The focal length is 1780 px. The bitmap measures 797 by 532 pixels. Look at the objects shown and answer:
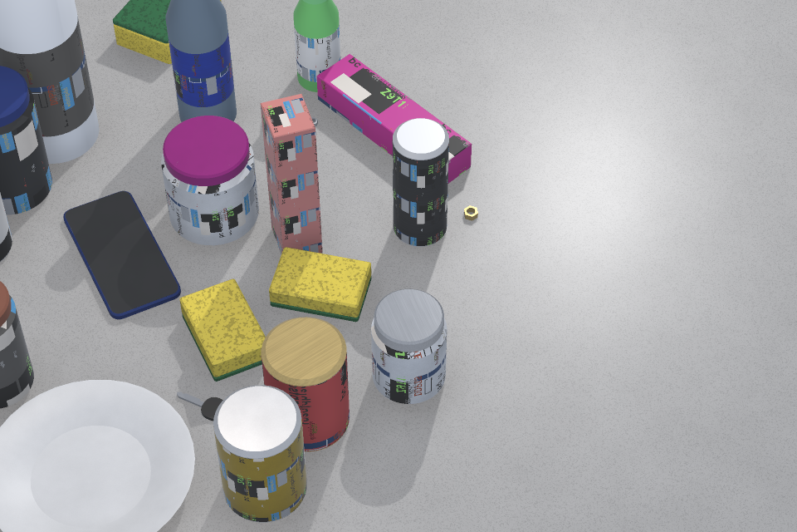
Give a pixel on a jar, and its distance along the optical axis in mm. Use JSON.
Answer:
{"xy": [210, 180], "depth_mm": 1673}

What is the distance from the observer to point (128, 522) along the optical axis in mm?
1541

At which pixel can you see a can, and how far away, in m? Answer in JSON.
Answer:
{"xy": [420, 181], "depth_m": 1.667}

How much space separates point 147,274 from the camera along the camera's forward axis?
171.5cm

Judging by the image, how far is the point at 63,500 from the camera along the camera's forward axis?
156.0 cm

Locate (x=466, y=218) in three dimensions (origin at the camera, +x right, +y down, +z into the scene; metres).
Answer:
(0.068, -0.047, 1.767)

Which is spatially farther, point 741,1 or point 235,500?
point 741,1

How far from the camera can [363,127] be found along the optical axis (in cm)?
183.4

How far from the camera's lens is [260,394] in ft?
4.93

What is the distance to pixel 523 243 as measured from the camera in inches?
68.86

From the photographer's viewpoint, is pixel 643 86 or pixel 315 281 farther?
pixel 643 86

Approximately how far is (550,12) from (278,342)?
23.97 inches

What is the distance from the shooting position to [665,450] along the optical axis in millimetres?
1596

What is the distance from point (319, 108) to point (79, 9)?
31.0 centimetres

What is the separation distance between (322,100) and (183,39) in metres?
0.19

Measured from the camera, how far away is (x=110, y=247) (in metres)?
1.74

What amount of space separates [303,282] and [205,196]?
0.404 feet

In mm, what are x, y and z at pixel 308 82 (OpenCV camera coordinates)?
(-95, -193, 1873)

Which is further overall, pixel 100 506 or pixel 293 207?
pixel 293 207
